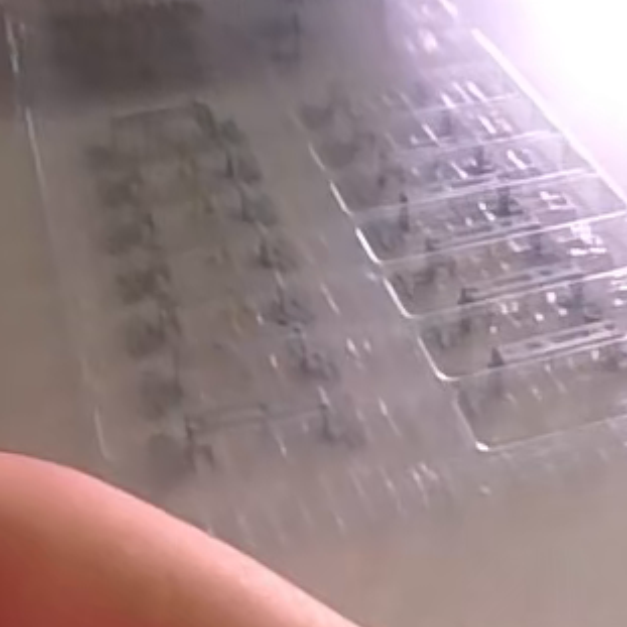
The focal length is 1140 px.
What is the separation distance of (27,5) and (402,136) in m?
0.285

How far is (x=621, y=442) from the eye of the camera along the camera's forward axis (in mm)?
566

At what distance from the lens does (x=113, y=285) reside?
0.690m

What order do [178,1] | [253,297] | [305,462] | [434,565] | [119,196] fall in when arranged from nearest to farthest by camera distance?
[434,565]
[305,462]
[253,297]
[119,196]
[178,1]

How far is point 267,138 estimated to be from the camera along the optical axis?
2.750ft

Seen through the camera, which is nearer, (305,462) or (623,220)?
(305,462)

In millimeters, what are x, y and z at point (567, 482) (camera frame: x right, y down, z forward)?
(124, 83, 546)

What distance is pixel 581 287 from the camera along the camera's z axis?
2.109ft

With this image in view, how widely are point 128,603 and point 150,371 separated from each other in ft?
0.969

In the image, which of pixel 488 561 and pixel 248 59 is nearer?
pixel 488 561

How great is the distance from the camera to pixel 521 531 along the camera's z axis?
1.714ft

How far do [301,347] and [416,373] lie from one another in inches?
2.58

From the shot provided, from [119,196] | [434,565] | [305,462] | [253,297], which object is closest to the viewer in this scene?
[434,565]

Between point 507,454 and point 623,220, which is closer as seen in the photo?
point 507,454

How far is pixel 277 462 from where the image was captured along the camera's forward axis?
22.06 inches

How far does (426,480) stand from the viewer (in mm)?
543

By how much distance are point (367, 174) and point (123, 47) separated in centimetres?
22.4

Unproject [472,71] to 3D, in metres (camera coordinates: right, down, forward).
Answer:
(0.119, -0.181, 0.844)

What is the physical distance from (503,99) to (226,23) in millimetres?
218

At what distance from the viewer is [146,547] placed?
35.7 centimetres

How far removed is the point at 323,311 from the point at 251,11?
11.72 inches

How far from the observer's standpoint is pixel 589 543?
1.707ft

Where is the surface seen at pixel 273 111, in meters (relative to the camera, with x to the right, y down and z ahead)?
(-0.029, -0.148, 0.841)
